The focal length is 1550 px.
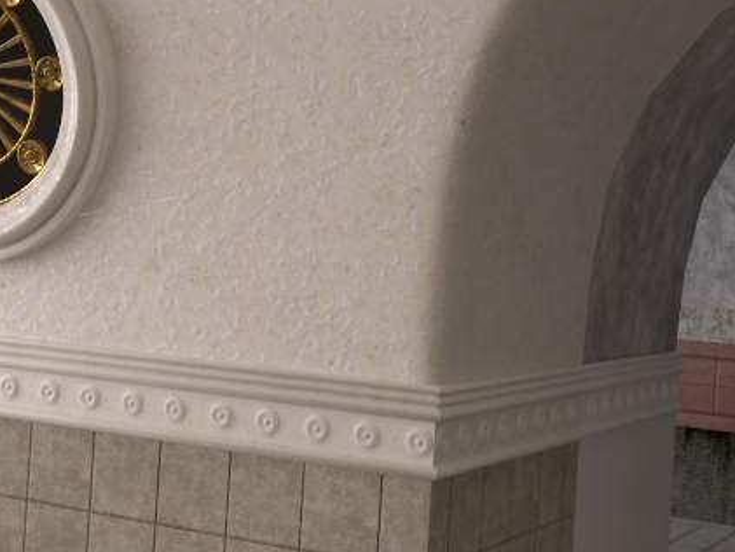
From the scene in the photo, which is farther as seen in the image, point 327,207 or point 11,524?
point 11,524

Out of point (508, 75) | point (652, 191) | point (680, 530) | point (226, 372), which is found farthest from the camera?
point (680, 530)

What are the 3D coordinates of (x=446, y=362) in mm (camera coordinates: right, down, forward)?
(218, 241, 4406)

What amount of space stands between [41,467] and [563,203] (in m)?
1.89

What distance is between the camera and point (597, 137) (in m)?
5.16

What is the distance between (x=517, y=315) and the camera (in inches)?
193

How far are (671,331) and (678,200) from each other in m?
0.57

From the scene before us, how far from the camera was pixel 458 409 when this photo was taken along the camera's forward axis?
445 cm

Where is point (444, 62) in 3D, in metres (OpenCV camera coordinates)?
(0.21, -0.58, 4.18)

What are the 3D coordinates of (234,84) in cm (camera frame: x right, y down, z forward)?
(-39, -56, 448)

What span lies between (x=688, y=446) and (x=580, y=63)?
8188 millimetres

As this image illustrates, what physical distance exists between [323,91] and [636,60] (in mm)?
1207

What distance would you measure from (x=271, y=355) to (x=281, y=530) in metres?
0.51

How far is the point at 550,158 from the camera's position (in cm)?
488

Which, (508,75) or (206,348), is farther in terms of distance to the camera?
(206,348)

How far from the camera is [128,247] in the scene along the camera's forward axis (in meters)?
4.77

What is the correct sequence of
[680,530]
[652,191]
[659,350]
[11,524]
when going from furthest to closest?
1. [680,530]
2. [659,350]
3. [652,191]
4. [11,524]

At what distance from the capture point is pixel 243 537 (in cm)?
462

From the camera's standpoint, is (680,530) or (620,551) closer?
(620,551)

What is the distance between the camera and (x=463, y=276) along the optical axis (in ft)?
14.6

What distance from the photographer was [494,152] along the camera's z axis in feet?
14.6

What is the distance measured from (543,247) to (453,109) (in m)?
0.95

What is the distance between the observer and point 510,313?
15.9ft
